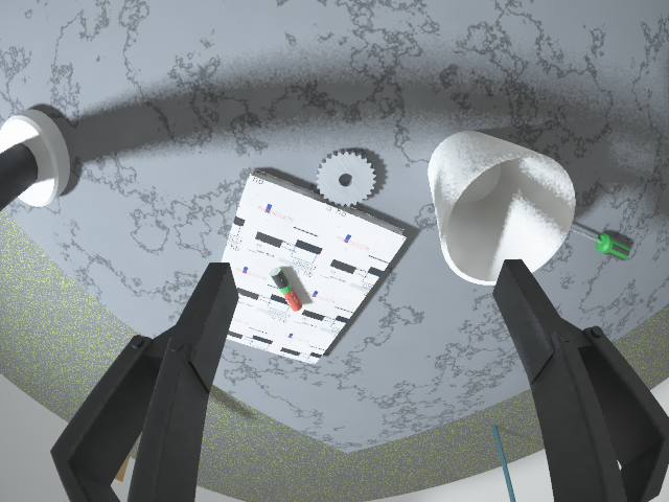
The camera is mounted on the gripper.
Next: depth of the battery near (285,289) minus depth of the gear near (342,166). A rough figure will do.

Seen from the camera, the battery near (285,289) lies further off than the gear near (342,166) by about 5 centimeters.

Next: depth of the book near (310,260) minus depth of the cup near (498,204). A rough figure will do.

Seen from the camera, the book near (310,260) lies further off than the cup near (498,204) by about 4 centimeters.

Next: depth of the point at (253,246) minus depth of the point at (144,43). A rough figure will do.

Seen from the camera, the point at (253,246) lies further off than the point at (144,43) by about 9 centimeters.

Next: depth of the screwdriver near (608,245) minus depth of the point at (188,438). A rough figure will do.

Seen from the camera, the screwdriver near (608,245) lies further off than the point at (188,438) by about 17 centimeters.

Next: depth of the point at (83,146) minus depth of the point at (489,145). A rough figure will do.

Seen from the camera, the point at (83,146) lies further off than the point at (489,145) by about 5 centimeters.

